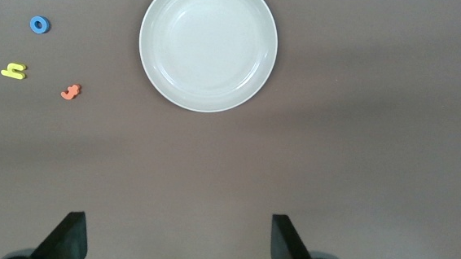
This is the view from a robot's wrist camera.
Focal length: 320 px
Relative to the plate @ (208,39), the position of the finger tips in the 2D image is lower.
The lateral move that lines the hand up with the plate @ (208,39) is 23 millimeters to the right.
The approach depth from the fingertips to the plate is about 320 millimeters.
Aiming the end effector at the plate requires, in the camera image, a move up.
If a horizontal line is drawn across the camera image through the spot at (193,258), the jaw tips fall above it.
